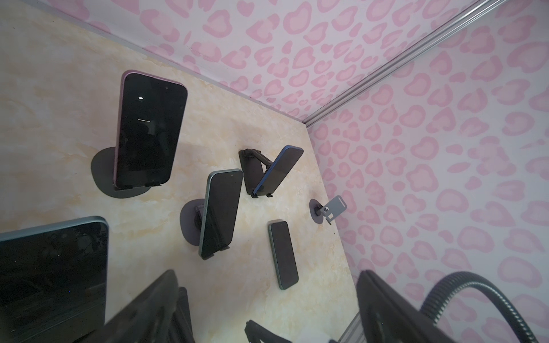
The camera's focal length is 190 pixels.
Would the claim 'the pink phone at (148, 131) sits to the left of the flat phone at (284, 256) from the camera's view' be accurate? Yes
Tap the flat phone at (284, 256) on its right side, camera view. Does the flat phone at (284, 256) end up farther or closer, relative to the pink phone at (148, 131)? Closer
With +z pointing forward from the camera, does the pink phone at (148, 131) have the greater z coordinate compared with the flat phone at (284, 256)? No
Should the photographer's focus distance for the pink phone at (148, 131) be set nearer or farther compared with that for the flat phone at (284, 256)? Nearer
